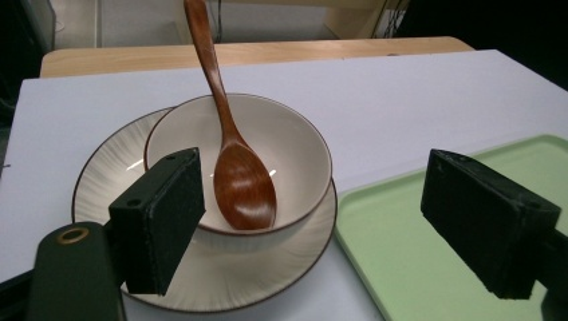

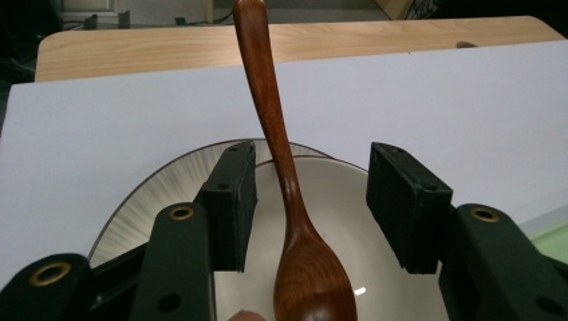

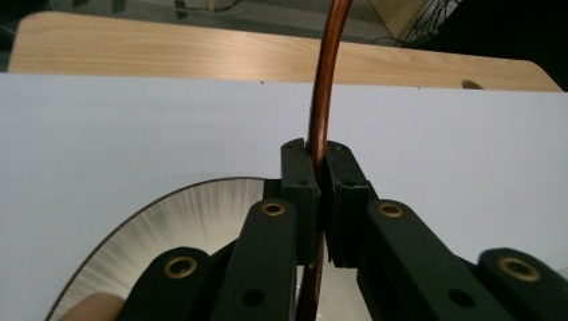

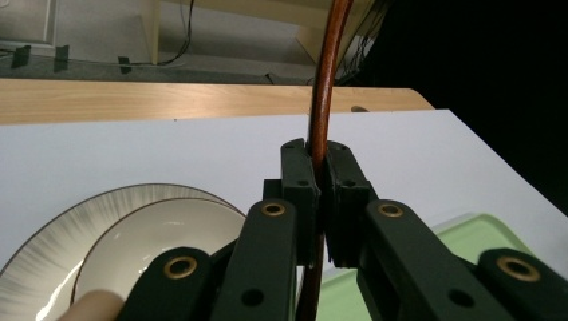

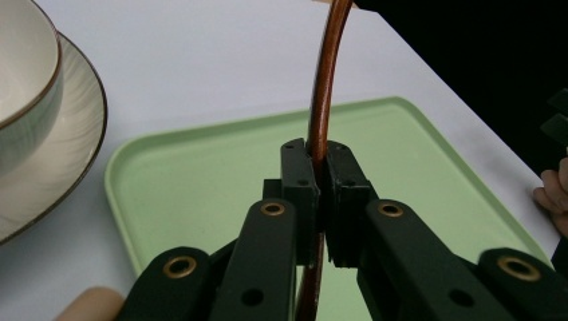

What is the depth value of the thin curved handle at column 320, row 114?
It's roughly 9.8 cm from the lens.
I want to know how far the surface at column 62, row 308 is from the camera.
It's roughly 13.3 cm from the lens.
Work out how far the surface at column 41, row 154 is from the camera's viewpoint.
I'd say 15.7 cm.
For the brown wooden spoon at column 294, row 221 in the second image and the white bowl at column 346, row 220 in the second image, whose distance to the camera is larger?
The white bowl is further away.
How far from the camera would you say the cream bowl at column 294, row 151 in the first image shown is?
It's 22.0 cm away.
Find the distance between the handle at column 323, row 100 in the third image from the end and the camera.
Roughly 9.8 cm from the viewpoint.
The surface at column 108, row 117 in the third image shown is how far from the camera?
It's 20.8 cm away.
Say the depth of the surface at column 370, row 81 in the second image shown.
Looks like 31.3 cm.
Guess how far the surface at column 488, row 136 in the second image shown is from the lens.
The surface at column 488, row 136 in the second image shown sits about 29.7 cm away.
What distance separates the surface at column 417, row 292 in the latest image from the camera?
It's roughly 5.1 cm from the lens.
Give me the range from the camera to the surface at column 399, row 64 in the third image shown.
The camera is 40.7 cm from the surface at column 399, row 64 in the third image shown.
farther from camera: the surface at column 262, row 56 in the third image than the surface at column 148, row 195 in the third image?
Yes.
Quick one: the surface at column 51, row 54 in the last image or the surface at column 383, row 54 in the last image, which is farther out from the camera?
The surface at column 383, row 54 in the last image is more distant.
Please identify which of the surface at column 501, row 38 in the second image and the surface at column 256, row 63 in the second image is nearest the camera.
It looks like the surface at column 256, row 63 in the second image is nearer.
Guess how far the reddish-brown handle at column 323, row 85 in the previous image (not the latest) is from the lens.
Looks like 9.7 cm.
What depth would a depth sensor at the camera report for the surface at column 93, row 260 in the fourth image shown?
Close to 16.0 cm.
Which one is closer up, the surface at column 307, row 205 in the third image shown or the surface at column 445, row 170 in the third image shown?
The surface at column 307, row 205 in the third image shown, it seems.
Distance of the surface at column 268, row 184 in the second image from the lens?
It's 14.2 cm away.
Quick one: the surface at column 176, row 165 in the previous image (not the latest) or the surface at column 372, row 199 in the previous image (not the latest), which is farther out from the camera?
The surface at column 176, row 165 in the previous image (not the latest).
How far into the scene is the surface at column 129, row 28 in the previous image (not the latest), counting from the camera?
It's about 163.3 cm away.
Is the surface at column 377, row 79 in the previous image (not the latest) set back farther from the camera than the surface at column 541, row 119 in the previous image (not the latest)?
Yes.
